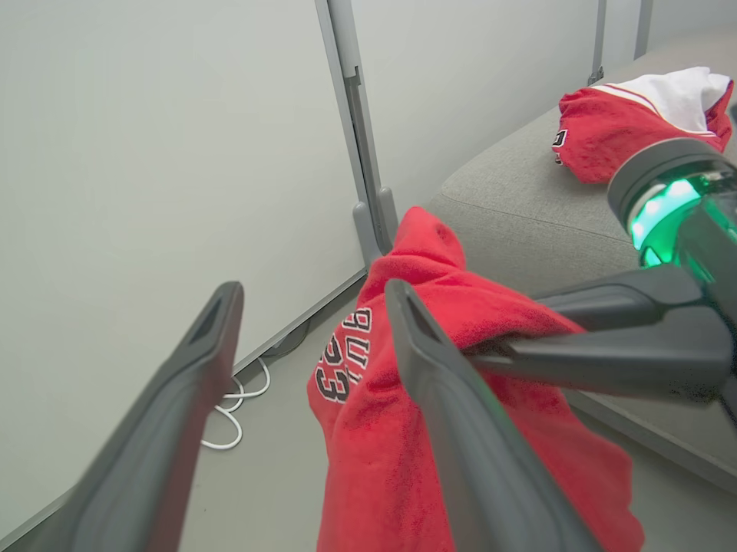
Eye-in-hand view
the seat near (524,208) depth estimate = 0.489 meters
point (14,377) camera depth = 0.462 meters
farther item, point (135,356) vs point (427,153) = point (427,153)
